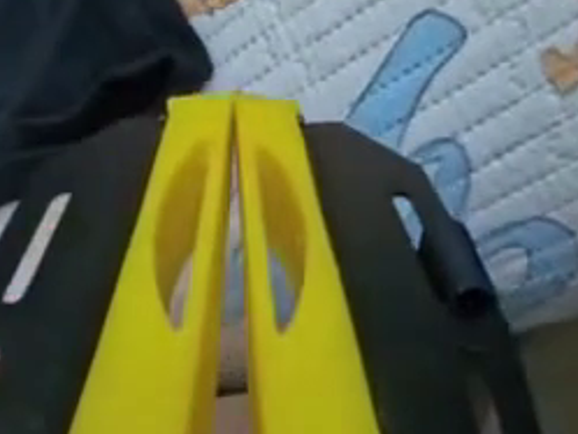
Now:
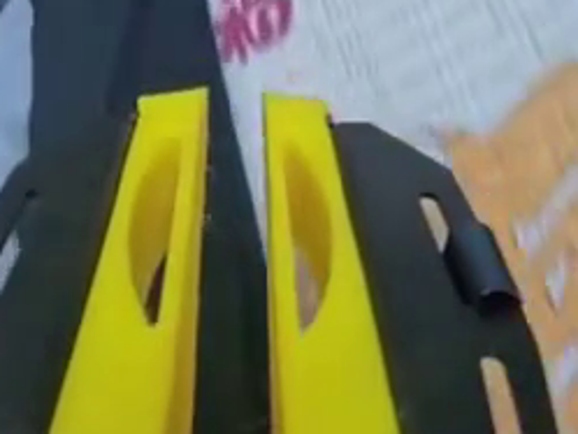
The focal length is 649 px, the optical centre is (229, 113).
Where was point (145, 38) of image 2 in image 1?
out of view
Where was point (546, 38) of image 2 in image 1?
out of view
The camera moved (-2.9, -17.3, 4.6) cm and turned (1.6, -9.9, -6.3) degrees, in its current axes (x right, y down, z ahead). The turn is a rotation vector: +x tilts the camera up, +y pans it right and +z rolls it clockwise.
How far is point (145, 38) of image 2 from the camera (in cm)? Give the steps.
Same point in image 1: out of view, so can't triangulate
Estimated depth ≈ 28.4 cm
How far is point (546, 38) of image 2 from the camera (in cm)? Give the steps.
Same point in image 1: out of view, so can't triangulate
Estimated depth ≈ 17.8 cm
